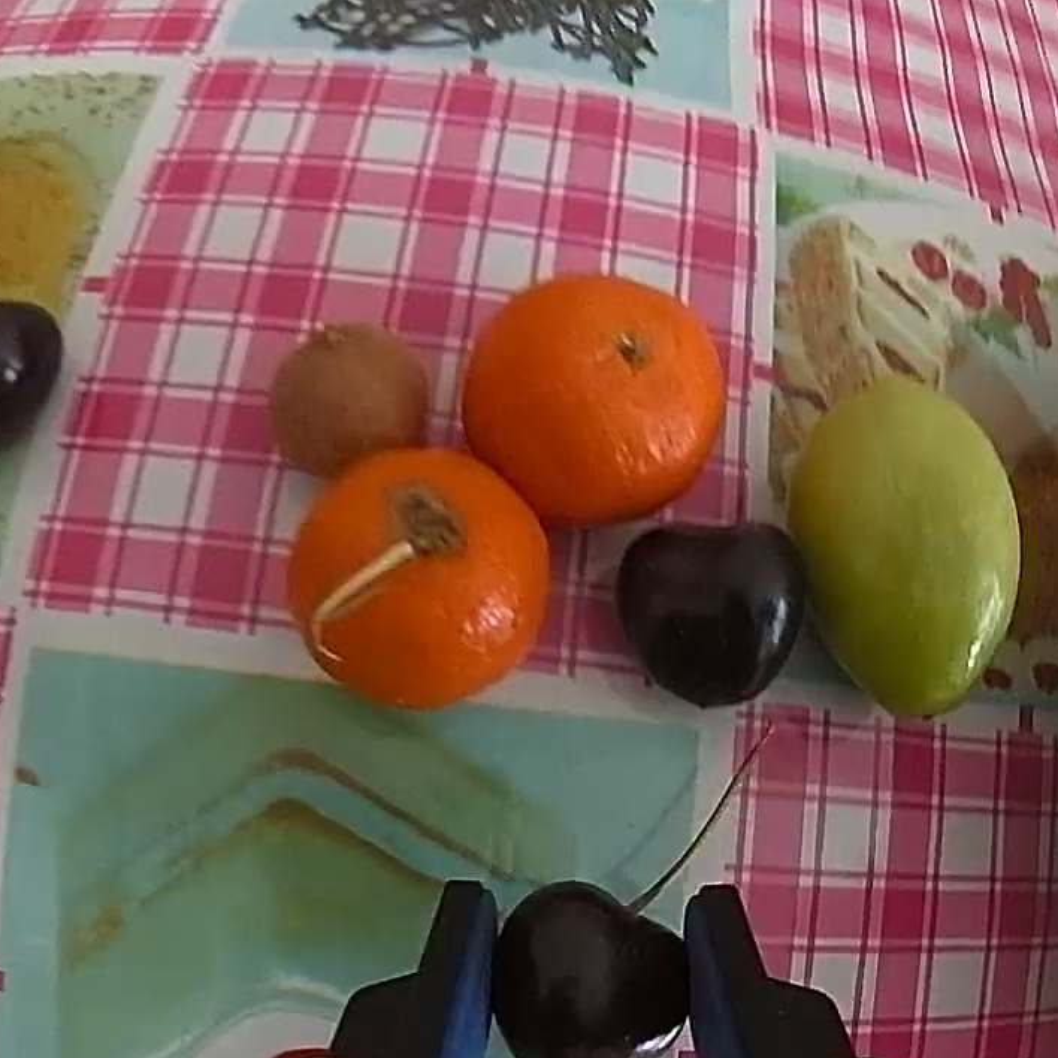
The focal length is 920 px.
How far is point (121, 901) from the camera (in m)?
0.128
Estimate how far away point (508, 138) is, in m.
0.162
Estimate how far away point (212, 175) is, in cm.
15.0
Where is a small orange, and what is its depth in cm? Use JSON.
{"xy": [592, 386], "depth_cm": 12.2}
